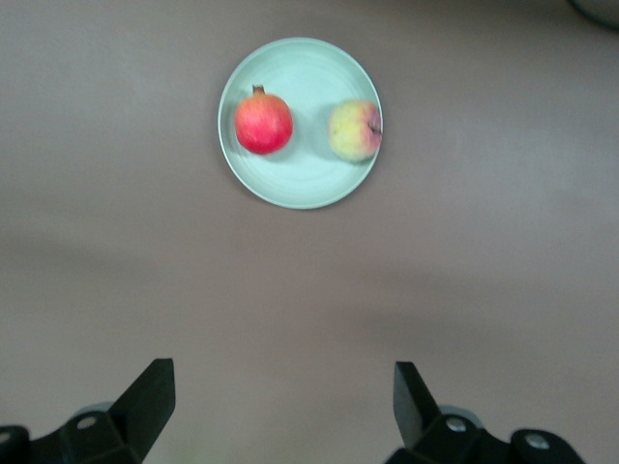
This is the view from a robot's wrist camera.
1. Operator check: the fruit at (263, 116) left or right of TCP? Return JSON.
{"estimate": "left"}
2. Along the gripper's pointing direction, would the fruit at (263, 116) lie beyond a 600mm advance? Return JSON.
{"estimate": false}
